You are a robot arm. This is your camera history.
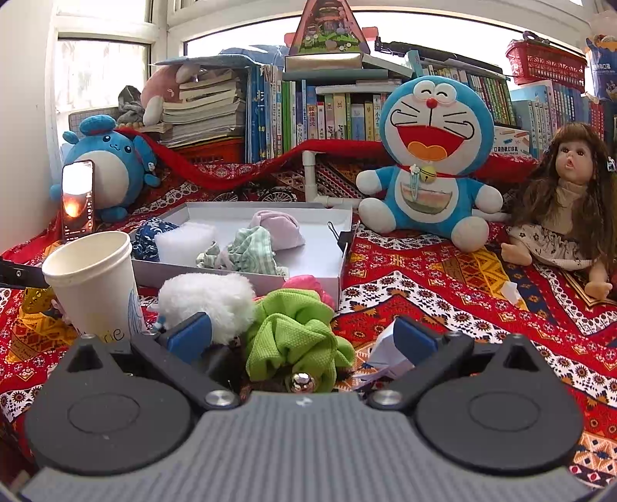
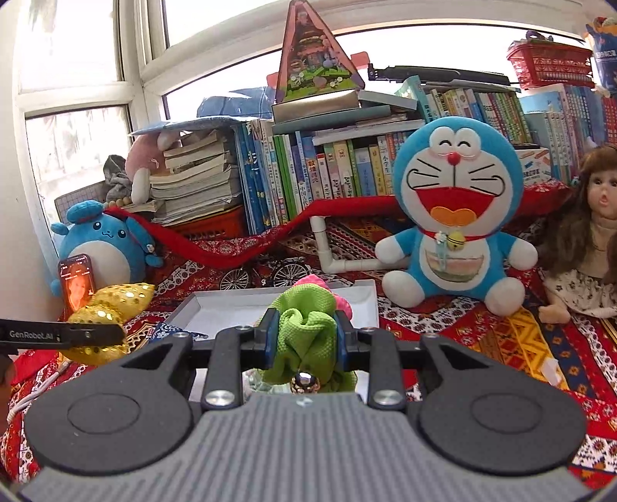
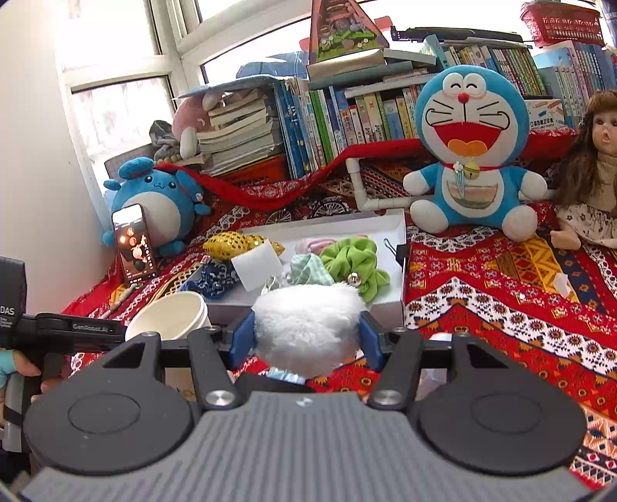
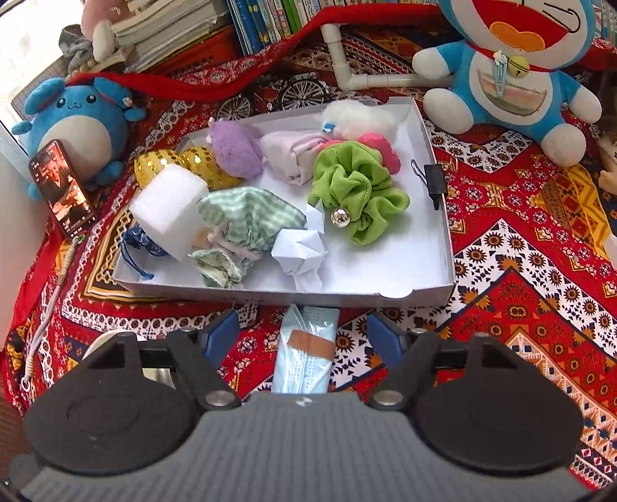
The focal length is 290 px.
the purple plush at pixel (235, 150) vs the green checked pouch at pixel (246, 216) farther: The purple plush.
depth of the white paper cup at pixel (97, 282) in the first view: 14.5 cm.
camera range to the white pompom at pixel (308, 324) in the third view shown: 12.5 cm.
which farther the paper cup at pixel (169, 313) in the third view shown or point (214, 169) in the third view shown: Point (214, 169) in the third view shown.
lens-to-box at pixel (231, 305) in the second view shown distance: 45.0 cm.
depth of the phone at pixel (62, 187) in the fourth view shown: 33.3 cm.
